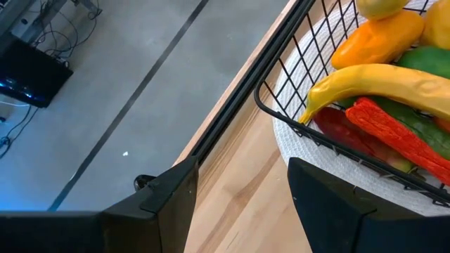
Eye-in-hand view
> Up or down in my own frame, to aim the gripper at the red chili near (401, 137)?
down
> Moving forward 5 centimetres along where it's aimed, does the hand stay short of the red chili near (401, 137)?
yes
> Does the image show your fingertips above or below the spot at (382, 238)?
above
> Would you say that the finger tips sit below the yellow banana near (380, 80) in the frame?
yes
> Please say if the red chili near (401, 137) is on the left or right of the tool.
right
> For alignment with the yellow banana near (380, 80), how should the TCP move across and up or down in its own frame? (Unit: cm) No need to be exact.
right by 15 centimetres, then up by 2 centimetres
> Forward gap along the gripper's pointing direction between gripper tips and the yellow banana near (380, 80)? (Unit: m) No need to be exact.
0.14 metres
